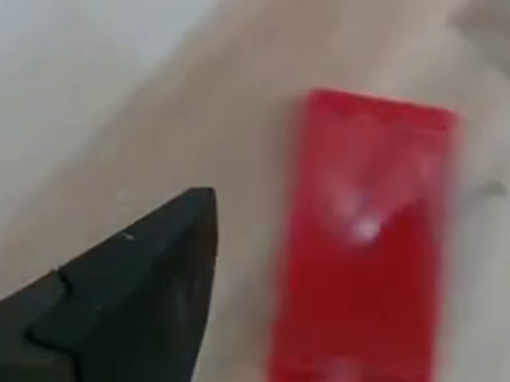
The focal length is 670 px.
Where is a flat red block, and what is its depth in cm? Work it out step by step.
Location: (365, 243)
Edges: (286, 239), (441, 254)
Apparent size = √((441 - 286)² + (254 - 239)²) = 156 px
True size ≈ 3.6 cm
Depth = focal length × true size / apparent size = 670 × 3.6 / 156 = 15.5 cm
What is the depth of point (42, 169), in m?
0.15
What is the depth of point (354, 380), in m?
0.14
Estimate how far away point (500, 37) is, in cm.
16.8
